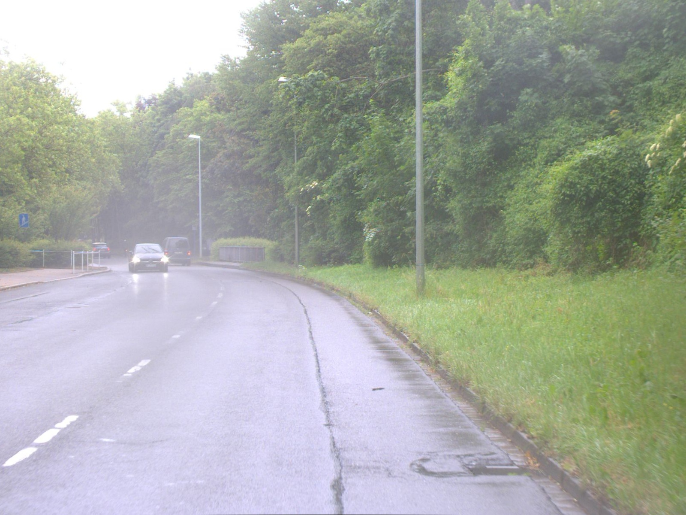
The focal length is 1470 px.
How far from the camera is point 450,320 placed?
22.0 metres

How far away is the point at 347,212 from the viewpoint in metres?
60.8

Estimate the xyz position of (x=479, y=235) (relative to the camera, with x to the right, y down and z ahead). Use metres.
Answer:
(4.03, -0.65, 43.26)

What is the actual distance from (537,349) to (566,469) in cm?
542

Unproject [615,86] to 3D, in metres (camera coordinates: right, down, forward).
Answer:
(7.33, -4.55, 39.60)

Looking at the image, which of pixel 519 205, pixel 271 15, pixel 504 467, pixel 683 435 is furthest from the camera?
pixel 271 15

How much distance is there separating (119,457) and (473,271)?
90.6 feet

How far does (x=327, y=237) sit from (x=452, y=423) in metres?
52.4

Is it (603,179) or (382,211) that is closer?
(603,179)

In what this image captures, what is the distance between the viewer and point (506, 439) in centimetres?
1163

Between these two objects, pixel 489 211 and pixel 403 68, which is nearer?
pixel 489 211

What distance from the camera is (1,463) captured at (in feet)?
32.4

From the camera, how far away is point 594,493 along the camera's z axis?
8.49 meters

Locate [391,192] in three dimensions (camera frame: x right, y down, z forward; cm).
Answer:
(162, -218, 4969)

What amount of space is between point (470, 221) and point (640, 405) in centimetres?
3421

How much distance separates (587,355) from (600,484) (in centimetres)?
559

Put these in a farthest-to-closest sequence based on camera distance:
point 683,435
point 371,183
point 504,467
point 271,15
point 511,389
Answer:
point 271,15 > point 371,183 > point 511,389 > point 504,467 > point 683,435

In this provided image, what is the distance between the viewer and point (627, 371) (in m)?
12.8

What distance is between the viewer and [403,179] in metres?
49.7

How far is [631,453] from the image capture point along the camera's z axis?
870 centimetres

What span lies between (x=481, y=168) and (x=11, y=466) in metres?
32.3

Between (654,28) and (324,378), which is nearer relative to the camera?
(324,378)

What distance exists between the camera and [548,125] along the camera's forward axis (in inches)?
1573
